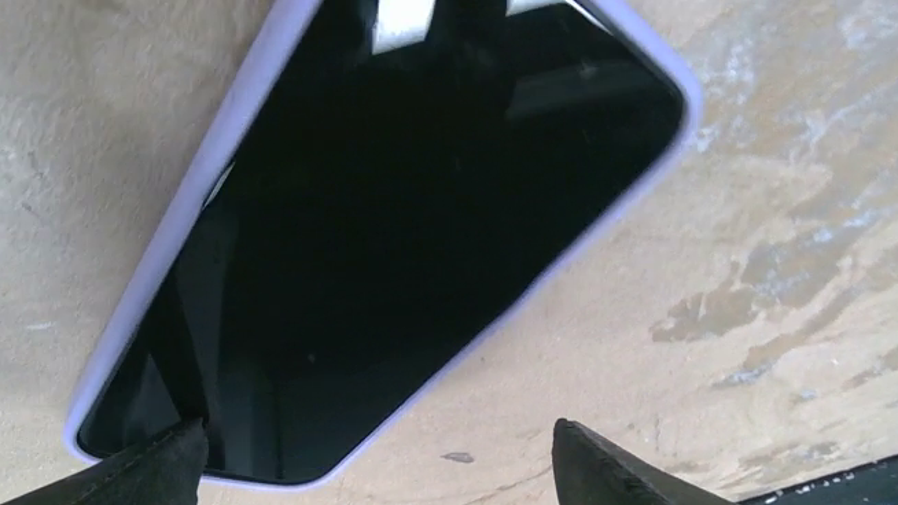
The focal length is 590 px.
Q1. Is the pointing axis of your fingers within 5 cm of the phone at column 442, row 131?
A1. No

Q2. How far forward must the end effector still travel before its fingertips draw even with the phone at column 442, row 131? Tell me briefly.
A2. Around 1.9 cm forward.

